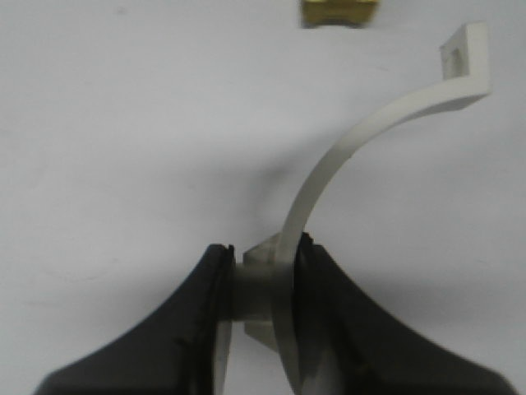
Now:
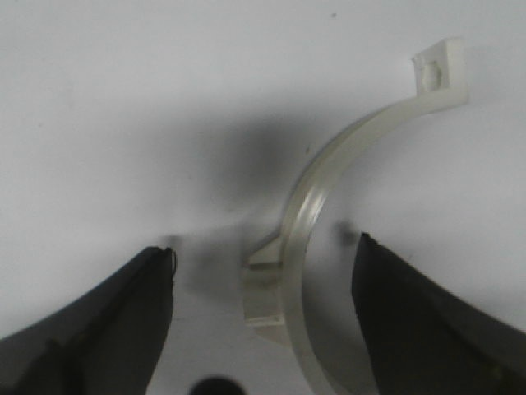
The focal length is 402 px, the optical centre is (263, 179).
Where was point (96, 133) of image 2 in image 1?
[442, 139]
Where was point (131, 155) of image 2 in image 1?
[461, 156]
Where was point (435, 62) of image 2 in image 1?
moved
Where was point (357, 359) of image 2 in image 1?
out of view
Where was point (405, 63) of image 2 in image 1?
out of view
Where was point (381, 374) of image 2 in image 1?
on the gripper
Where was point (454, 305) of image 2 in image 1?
on the gripper
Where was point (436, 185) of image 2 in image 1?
out of view
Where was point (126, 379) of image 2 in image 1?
on the gripper
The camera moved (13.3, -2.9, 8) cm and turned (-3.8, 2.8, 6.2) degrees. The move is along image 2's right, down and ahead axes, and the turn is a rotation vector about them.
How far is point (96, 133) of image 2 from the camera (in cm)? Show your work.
Same point in image 1: (442, 139)
Lens distortion: small
Without the rotation = (442, 139) rotated by (3.8, -2.8, -6.2) degrees = (414, 95)
Shift in x = 414 − 96 = 318 px
Pixels from centre = 414 − 263 = 151 px
Depth = (focal length × move right − pixels from centre × move ahead) / shift = (402 × 13.3 − 151 × 8) / 318 = (5346.6 − 1208) / 318 = 4138.6 / 318 = 13.0 cm
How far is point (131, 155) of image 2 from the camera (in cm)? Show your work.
Same point in image 1: (461, 156)
Lens distortion: small
Without the rotation = (461, 156) rotated by (3.8, -2.8, -6.2) degrees = (434, 110)
Shift in x = 434 − 131 = 303 px
Pixels from centre = 434 − 263 = 171 px
Depth = (focal length × move right − pixels from centre × move ahead) / shift = (402 × 13.3 − 171 × 8) / 303 = (5346.6 − 1368) / 303 = 3978.6 / 303 = 13.1 cm
